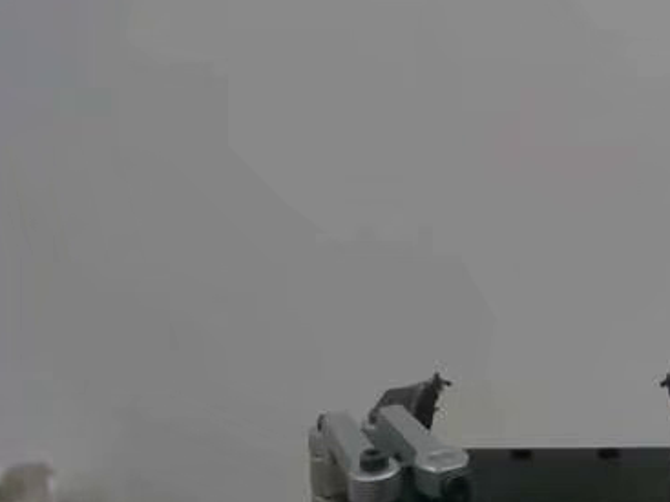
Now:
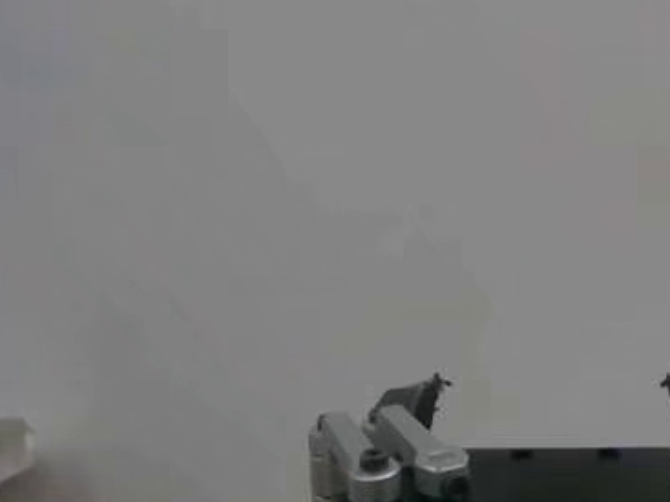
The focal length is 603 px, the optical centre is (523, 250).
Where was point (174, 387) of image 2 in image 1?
[187, 420]
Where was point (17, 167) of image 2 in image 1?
[22, 220]
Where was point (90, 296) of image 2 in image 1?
[100, 339]
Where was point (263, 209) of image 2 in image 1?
[260, 241]
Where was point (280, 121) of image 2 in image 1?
[270, 157]
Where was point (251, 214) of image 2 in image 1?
[248, 248]
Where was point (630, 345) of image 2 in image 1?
[623, 345]
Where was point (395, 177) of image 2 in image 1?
[384, 202]
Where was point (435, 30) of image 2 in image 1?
[411, 58]
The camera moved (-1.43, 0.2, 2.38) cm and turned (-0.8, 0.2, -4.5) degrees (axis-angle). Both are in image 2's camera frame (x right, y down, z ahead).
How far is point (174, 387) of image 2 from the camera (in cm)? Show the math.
In image 1: (187, 420)
Lens distortion: small
Corrected for the turn = (187, 420) rotated by (0.8, -0.2, 4.5) degrees = (173, 384)
Shift in y = 384 - 387 = -3 px, too small to triangulate
Estimated depth: about 61.9 cm
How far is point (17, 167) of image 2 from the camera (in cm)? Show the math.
In image 1: (22, 220)
Lens distortion: too large to triangulate
Estimated depth: about 58.5 cm
